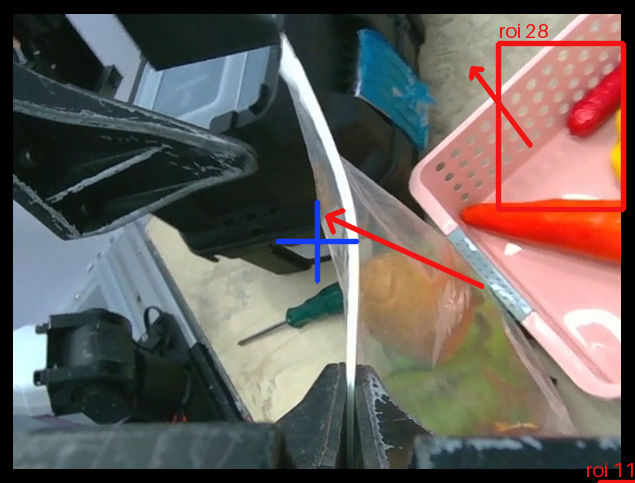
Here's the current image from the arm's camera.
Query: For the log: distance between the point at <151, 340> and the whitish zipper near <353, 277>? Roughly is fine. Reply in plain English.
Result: Straight-line distance, the point at <151, 340> to the whitish zipper near <353, 277>: 50 cm.
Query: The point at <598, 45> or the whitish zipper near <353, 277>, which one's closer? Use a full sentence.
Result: Of the whitish zipper near <353, 277> and the point at <598, 45>, the camera is closer to the whitish zipper near <353, 277>.
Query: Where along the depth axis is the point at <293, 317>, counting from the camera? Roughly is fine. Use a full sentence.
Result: From the look of it, the point at <293, 317> is 49 cm from the camera.
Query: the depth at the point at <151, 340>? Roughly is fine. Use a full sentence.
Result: The distance from the camera to the point at <151, 340> is 59 cm.
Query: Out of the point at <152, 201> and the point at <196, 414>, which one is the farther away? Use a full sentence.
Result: Of the point at <152, 201> and the point at <196, 414>, the one sitting further away is the point at <196, 414>.
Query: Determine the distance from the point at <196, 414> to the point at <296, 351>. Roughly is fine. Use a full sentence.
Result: The 3D distance between the point at <196, 414> and the point at <296, 351> comes to 12 cm.
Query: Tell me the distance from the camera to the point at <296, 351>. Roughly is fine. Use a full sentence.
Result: The point at <296, 351> appears at a camera distance of 49 cm.
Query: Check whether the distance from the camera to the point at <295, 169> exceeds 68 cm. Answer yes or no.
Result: No
